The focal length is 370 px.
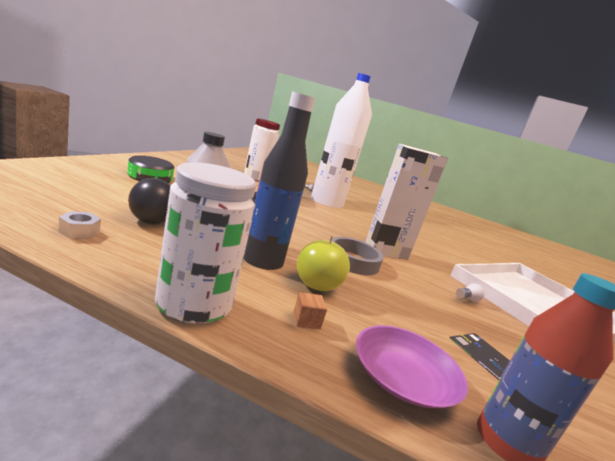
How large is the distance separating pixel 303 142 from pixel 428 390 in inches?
12.32

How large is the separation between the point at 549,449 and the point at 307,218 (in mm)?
552

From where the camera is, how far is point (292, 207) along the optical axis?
480 millimetres

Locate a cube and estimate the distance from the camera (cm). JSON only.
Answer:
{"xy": [309, 311], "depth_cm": 39.1}

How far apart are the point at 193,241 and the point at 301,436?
100.0 centimetres

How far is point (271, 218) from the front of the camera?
0.48m

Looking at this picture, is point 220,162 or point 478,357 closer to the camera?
point 478,357

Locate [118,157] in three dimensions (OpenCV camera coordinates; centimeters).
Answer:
(-42.1, -16.3, 81.9)

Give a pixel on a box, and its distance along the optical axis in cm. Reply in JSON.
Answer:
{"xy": [405, 200], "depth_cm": 63.8}

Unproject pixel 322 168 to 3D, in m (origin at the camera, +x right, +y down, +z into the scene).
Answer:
(0.037, -0.152, 0.892)

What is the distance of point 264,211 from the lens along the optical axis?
0.48 meters

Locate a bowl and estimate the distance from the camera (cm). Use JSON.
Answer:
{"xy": [411, 367], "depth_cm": 37.6}

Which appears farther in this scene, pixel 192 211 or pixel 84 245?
pixel 84 245

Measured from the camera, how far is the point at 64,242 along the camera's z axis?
432mm

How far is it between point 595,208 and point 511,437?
1202 millimetres

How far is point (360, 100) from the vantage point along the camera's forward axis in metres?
0.83

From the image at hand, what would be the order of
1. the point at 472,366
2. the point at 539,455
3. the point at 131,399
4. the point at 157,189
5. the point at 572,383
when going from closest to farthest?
the point at 572,383 → the point at 539,455 → the point at 472,366 → the point at 157,189 → the point at 131,399

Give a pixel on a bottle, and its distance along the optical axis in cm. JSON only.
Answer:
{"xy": [343, 145], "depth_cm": 85.4}

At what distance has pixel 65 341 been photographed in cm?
121.1

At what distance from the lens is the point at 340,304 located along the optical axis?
1.533 feet

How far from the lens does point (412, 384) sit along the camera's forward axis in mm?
351
